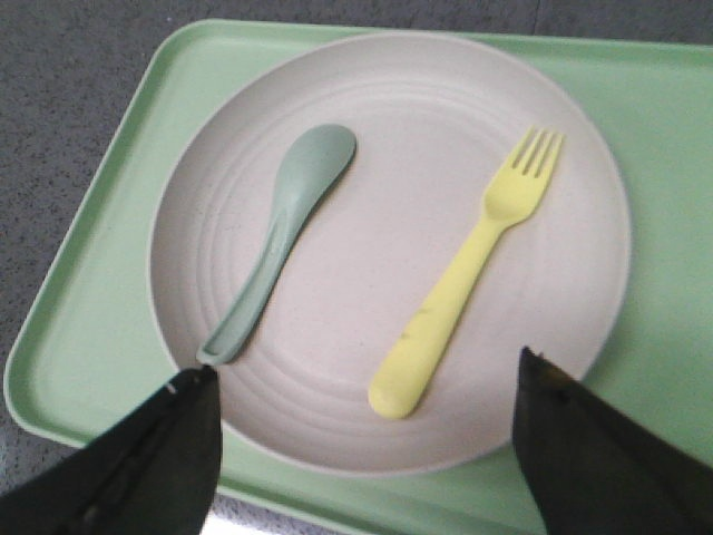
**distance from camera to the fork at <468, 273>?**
Roughly 259 millimeters.

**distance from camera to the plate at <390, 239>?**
Roughly 281 millimeters.

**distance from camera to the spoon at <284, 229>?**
Roughly 286 millimeters.

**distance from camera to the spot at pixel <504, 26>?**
Roughly 329 millimeters.

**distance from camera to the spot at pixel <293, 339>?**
Roughly 271 millimeters.

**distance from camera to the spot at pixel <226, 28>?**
Roughly 359 millimeters.

